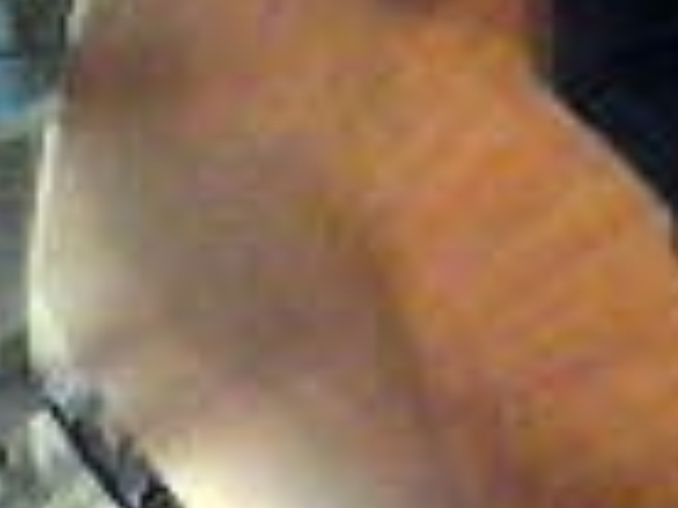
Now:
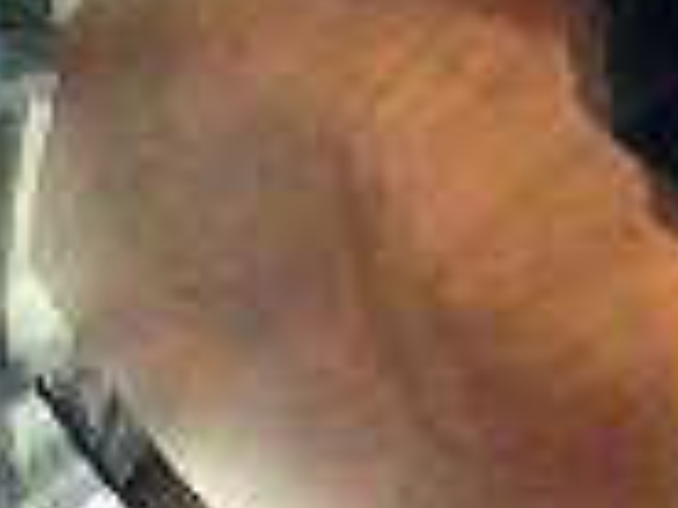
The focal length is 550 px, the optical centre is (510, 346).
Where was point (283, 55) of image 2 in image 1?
[284, 75]
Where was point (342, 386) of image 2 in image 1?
[345, 415]
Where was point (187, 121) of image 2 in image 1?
[192, 141]
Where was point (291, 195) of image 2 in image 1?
[293, 219]
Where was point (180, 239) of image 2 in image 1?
[186, 259]
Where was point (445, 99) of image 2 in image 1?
[448, 124]
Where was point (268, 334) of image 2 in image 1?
[273, 359]
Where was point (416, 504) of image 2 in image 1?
out of view
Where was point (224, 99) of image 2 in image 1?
[227, 120]
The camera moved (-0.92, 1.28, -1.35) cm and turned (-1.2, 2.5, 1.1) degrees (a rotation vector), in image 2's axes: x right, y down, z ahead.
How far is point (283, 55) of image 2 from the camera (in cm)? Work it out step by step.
Match in image 1: (284, 75)
Lens distortion: too large to triangulate
Estimated depth ≈ 26.2 cm
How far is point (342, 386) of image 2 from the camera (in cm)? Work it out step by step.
Match in image 1: (345, 415)
Lens distortion: small
With the camera's turn undone = (345, 415) rotated by (1.2, -2.5, -1.1) degrees = (320, 408)
Disparity in x = 320 − 342 = -22 px
Pixels from centre = 320 − 510 = -190 px
Depth = (focal length × move right − pixels from centre × move ahead) / disparity = (550 × (-0.92) − (-190) × (-1.35)) / (-22) = (-506 − 256.5) / (-22) = -762.5 / (-22) = 34.7 cm
